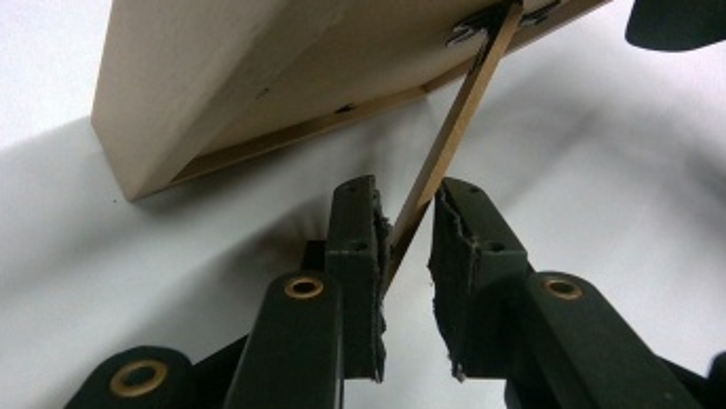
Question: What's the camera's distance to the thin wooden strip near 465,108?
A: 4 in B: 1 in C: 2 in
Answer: A

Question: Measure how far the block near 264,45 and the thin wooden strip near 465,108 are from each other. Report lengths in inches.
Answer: 2 in

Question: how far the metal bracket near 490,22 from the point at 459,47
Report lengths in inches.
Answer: 1 in

